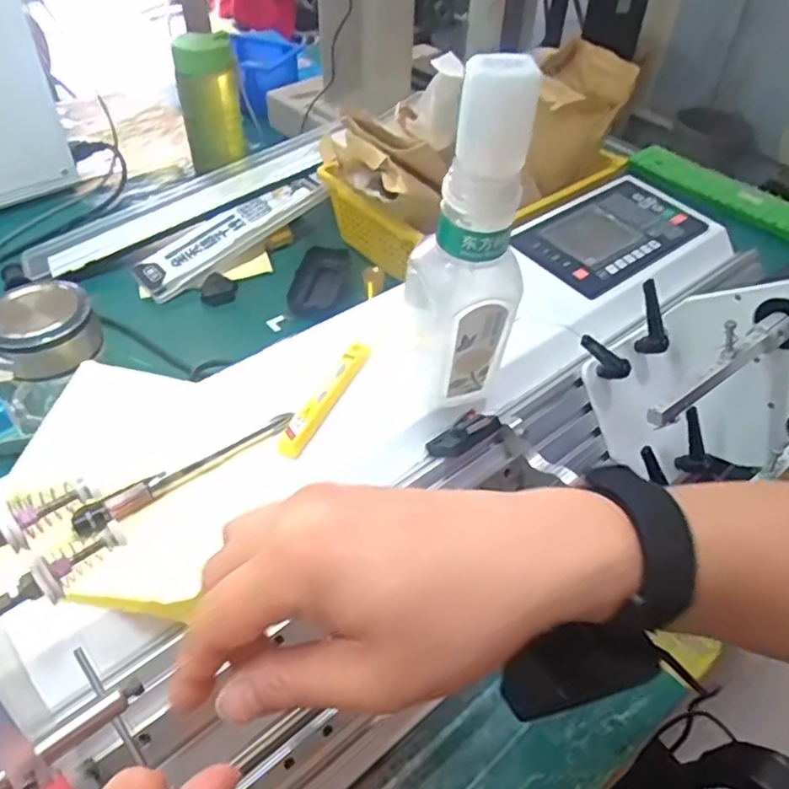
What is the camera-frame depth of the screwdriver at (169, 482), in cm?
37.6
